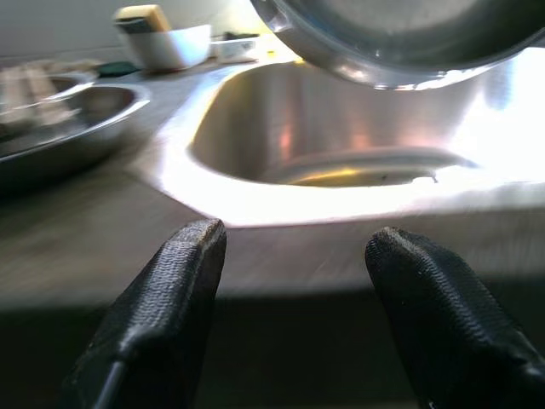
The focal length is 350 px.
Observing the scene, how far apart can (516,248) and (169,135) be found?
23.2cm

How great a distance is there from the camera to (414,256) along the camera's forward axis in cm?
7.8

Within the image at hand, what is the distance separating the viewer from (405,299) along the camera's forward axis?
79 millimetres

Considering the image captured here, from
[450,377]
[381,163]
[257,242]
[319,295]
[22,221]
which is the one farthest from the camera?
[381,163]

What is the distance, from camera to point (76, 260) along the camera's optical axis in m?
0.148

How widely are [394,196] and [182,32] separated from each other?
0.453m

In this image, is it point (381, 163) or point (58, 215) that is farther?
point (381, 163)

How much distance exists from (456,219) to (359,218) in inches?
1.54

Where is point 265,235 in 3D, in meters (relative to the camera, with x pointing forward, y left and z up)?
(0.148, 0.004, -0.012)

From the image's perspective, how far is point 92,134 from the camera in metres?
0.198

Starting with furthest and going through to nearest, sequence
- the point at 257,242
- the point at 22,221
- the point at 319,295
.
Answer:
the point at 22,221
the point at 257,242
the point at 319,295

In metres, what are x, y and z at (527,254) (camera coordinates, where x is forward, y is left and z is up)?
(0.127, -0.092, -0.017)

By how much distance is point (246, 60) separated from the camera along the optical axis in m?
0.547

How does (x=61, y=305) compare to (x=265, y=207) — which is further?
(x=265, y=207)

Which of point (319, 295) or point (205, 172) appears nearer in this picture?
point (319, 295)

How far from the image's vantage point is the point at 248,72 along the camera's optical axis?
48.6 cm

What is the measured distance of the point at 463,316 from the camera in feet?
0.197

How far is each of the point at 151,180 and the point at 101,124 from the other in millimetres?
42

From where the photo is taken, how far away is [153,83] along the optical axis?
45.9 cm

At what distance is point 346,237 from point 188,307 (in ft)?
0.296

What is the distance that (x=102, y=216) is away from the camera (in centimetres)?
17.6

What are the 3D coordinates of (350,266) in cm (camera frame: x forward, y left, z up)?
(12.8, -2.8, -2.2)
